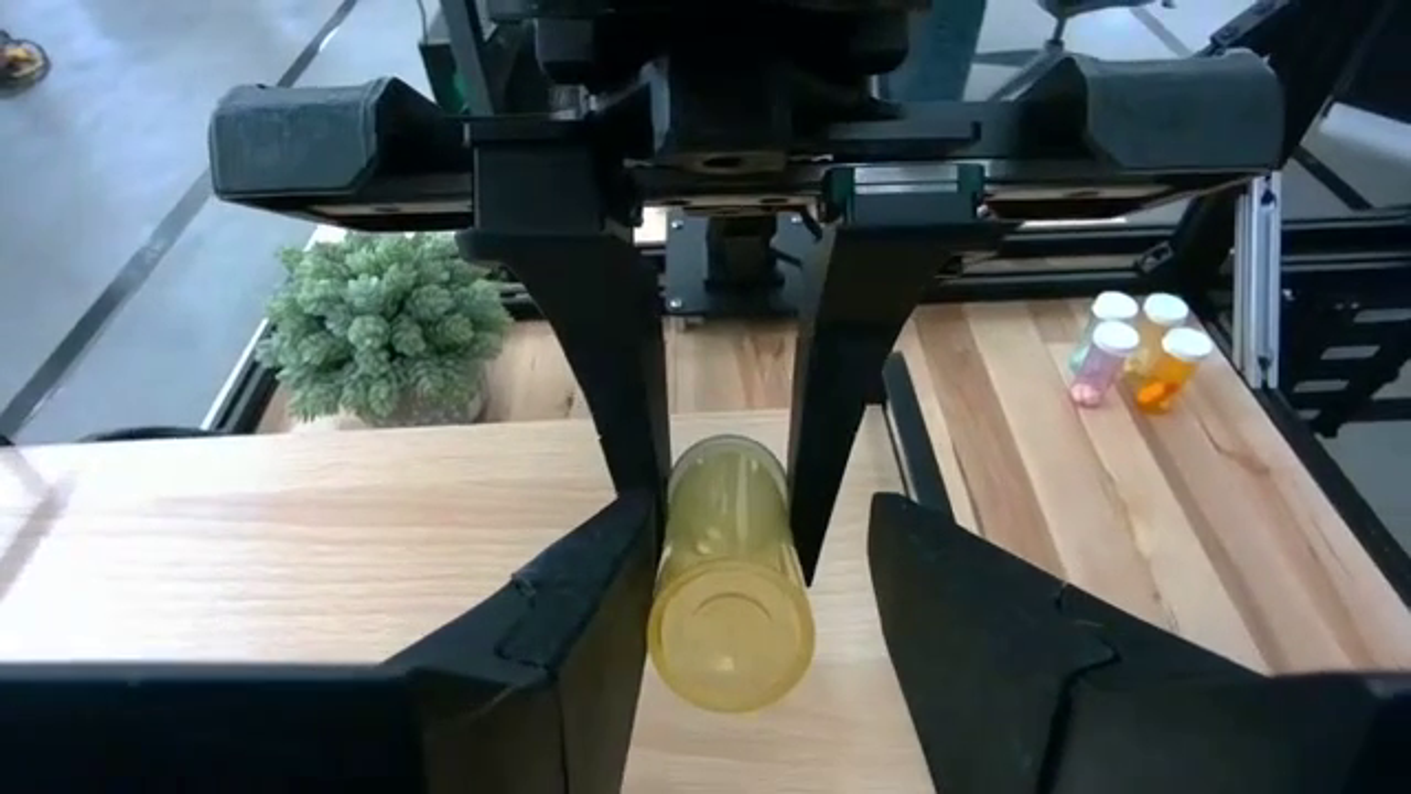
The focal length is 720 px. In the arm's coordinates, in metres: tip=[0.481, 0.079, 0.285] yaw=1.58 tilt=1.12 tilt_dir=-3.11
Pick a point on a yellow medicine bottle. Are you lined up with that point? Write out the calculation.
Yellow medicine bottle: pixel (733, 616)
Spot straight below the gripper: (775, 574)
Gap right in the picture ≈ -0.007 m
Gap up in the picture ≈ -0.008 m
Picture right, in the arm's axes = (cos(yaw), sin(yaw)) = (cos(1.58), sin(1.58)) = (-0.009, 1.000)
Picture up, in the arm's axes = (-sin(yaw), cos(yaw)) = (-1.000, -0.009)
Move = gap right · picture right + gap up · picture up = -0.007 · (-0.009, 1.000) + (-0.008) · (-1.000, -0.009) = (0.008, -0.007) m
Goal = tip + move = (0.481, 0.079) + (0.008, -0.007) = (0.489, 0.072) m
Length of the move = √(0.008² + (-0.007)²) = 0.011 m
Lined up (within 0.02 m)? 0.011 < 0.02, so yes
